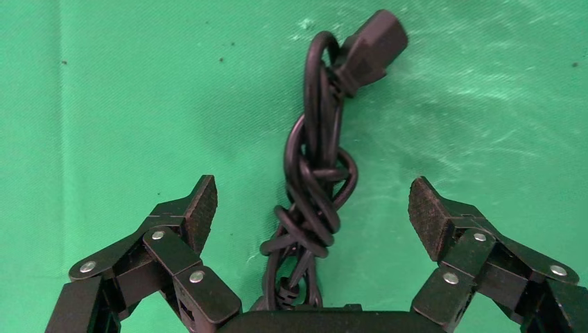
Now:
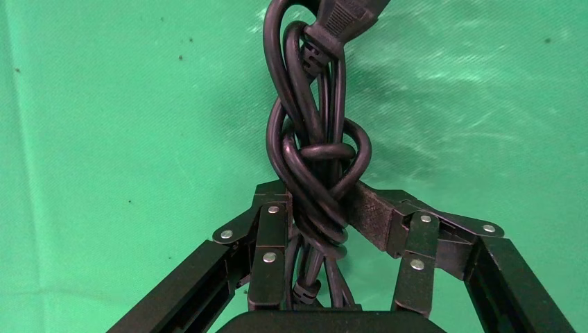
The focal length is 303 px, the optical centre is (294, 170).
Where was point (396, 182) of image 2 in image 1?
hidden
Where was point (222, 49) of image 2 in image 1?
[263, 54]
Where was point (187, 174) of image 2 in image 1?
[217, 171]
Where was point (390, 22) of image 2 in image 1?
[425, 39]
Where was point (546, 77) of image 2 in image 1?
[571, 99]
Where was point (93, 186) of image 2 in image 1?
[124, 177]
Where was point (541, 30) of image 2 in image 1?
[569, 55]
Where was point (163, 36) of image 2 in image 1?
[207, 38]
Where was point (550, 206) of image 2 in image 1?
[568, 223]
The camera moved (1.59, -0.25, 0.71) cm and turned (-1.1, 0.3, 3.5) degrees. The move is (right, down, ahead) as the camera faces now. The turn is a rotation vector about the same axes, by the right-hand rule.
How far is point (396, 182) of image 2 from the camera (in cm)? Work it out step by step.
Match in image 1: hidden, so can't triangulate
Estimated depth: about 17.6 cm
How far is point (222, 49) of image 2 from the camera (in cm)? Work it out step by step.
Match in image 1: (263, 54)
Lens distortion: small
Corrected for the turn = (263, 54) rotated by (1.1, -0.3, -3.5) degrees = (254, 49)
Shift in x = 254 - 222 = 32 px
Pixels from centre = 254 - 294 = -40 px
Depth = (focal length * move right - pixels from centre * move ahead) / shift = (303 * 1.59 - (-40) * 0.71) / 32 = (481.77 - (-28.4)) / 32 = 510.17 / 32 = 15.9 cm
